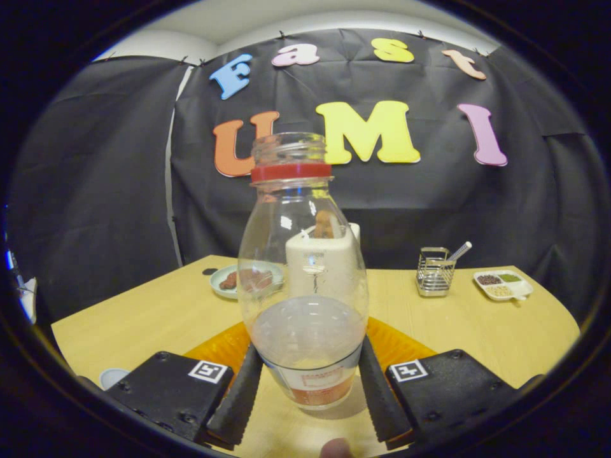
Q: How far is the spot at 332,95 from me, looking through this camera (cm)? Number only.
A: 65.0
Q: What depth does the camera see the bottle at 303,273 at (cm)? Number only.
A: 8.1
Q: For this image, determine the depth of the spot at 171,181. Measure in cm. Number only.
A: 93.1
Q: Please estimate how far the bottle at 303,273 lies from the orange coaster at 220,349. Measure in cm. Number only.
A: 7.3
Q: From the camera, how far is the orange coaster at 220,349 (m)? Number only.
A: 0.090
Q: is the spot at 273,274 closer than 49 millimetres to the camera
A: No.
